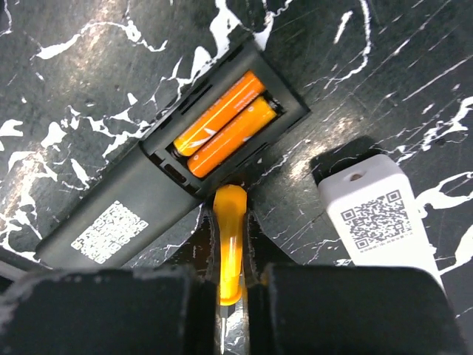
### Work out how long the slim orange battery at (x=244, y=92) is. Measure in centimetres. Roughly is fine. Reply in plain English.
The longest side of the slim orange battery at (x=244, y=92) is approximately 4 cm.

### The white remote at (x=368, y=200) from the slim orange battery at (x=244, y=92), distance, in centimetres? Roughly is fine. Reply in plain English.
The white remote at (x=368, y=200) and the slim orange battery at (x=244, y=92) are 7 cm apart.

